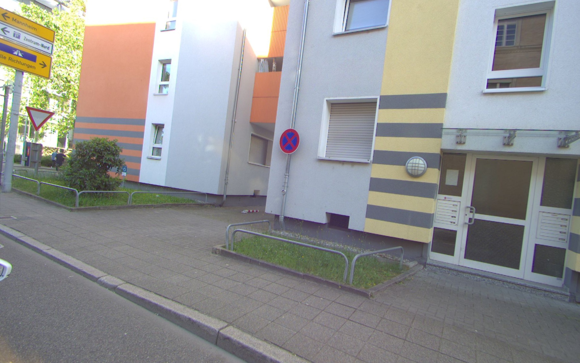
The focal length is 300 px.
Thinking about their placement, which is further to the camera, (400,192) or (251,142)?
(251,142)

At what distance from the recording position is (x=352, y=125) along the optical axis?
6888mm

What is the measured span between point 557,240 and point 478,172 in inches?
63.6

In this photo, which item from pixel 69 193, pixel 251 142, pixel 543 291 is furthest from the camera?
pixel 251 142

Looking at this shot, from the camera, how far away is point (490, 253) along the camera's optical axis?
18.3ft

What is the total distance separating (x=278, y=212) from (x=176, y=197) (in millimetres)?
5582

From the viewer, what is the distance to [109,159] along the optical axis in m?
9.04

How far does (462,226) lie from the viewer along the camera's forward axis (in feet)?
19.0

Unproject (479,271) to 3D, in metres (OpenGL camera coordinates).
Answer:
(3.51, -1.46, -5.54)

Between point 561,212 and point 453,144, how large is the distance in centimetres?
202

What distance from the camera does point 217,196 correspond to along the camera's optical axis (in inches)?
477

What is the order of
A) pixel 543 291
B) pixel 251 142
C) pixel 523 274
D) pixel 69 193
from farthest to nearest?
pixel 251 142 → pixel 69 193 → pixel 523 274 → pixel 543 291

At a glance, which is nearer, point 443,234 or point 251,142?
point 443,234

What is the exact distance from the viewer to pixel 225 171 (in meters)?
12.1

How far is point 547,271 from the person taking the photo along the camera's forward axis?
5.16 m

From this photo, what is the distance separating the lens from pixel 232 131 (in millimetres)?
12034

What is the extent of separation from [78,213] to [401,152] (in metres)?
8.15

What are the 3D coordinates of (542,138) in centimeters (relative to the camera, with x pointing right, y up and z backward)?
(419, 82, -497)

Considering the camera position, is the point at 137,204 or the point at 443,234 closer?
the point at 443,234

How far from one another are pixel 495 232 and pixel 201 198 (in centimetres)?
1020

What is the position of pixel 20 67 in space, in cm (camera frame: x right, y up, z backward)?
(-848, 369, -935)

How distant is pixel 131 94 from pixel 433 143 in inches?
545

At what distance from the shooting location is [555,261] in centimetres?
522
